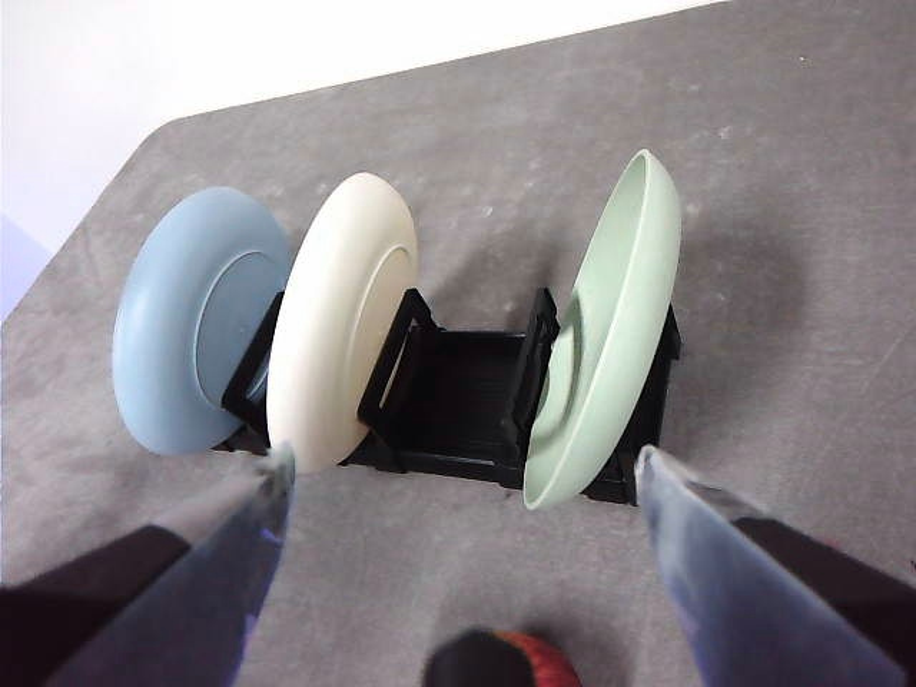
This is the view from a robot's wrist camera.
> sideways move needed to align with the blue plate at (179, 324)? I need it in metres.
left by 0.186
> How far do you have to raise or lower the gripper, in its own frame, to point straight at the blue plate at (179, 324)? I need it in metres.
down by 0.068
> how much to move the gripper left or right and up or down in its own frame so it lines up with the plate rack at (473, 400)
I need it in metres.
right by 0.003, down by 0.138
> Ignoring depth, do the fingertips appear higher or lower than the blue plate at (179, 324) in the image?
lower
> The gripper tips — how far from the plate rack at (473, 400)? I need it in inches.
13.3
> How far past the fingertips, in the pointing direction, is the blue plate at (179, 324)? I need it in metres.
0.279
